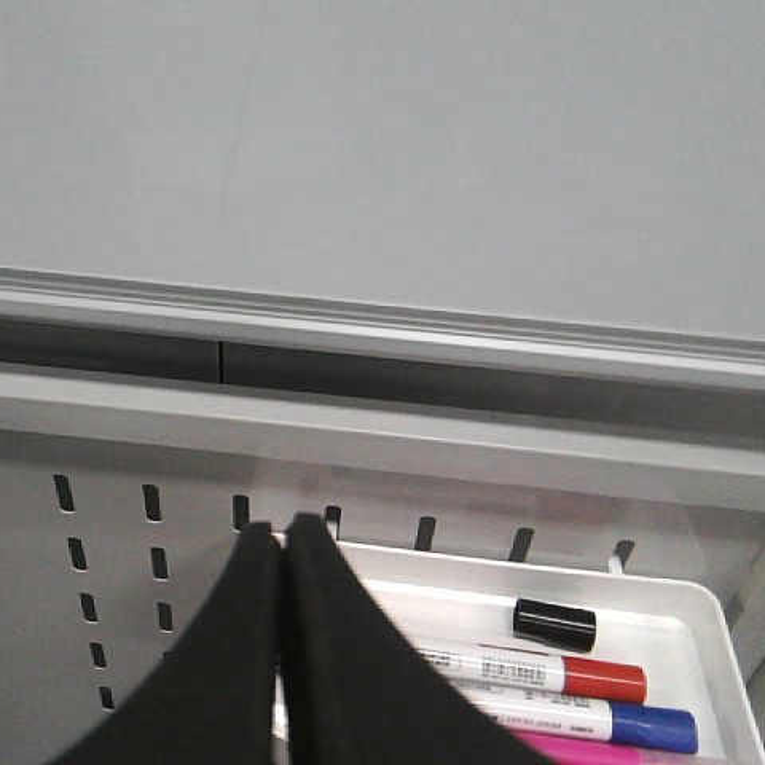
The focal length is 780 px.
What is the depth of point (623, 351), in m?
0.268
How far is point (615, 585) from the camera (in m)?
0.349
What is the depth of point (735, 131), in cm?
21.9
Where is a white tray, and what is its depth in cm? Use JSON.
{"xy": [679, 614], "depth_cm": 34.3}
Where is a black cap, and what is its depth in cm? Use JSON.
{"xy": [553, 623], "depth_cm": 33.9}
